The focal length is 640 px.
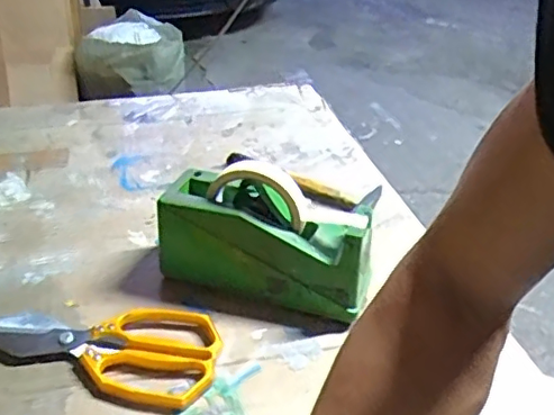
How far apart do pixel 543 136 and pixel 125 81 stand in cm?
156.2

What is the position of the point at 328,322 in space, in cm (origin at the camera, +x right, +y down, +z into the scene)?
(4.8, 10.7, 60.7)

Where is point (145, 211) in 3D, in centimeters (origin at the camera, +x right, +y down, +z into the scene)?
(-15.5, 0.5, 75.1)

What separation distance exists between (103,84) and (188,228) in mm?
1160

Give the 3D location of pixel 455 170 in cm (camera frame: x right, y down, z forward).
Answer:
(66.6, -13.9, 242.4)

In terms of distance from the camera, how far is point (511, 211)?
312 millimetres

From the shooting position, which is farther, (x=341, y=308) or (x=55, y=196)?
(x=55, y=196)

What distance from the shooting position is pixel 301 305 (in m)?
0.611

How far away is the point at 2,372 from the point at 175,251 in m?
0.190

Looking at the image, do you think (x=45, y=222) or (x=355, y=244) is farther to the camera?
(x=45, y=222)

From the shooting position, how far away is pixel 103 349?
0.551m

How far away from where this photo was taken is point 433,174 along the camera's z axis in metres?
2.426

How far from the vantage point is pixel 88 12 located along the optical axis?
1863mm

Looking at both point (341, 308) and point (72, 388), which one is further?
point (341, 308)

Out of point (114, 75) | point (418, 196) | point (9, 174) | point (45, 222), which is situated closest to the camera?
point (45, 222)

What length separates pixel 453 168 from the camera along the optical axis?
2.472 metres

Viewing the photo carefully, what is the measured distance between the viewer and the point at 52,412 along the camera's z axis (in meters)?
0.512

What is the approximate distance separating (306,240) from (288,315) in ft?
0.256

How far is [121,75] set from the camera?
66.49 inches

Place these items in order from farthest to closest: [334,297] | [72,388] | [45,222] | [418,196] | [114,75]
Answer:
[418,196], [114,75], [45,222], [334,297], [72,388]

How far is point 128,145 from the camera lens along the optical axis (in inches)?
34.69

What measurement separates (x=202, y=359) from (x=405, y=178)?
6.459 feet

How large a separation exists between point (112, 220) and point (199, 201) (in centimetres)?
17.4
